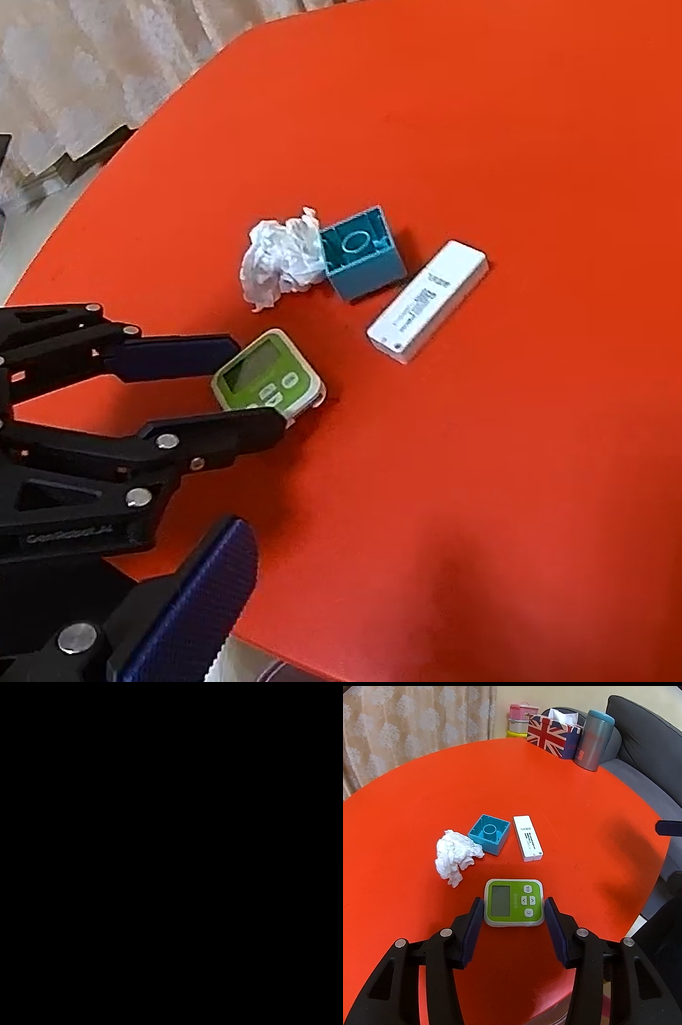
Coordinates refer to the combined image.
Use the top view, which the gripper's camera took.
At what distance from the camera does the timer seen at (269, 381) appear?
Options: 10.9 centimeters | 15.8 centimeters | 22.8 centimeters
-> 22.8 centimeters
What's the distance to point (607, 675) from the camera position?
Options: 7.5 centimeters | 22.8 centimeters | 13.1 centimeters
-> 13.1 centimeters
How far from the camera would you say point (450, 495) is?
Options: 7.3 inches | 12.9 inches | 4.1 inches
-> 7.3 inches
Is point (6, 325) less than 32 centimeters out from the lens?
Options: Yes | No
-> Yes
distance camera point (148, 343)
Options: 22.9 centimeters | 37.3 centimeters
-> 22.9 centimeters
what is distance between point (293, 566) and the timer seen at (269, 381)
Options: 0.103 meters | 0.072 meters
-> 0.072 meters
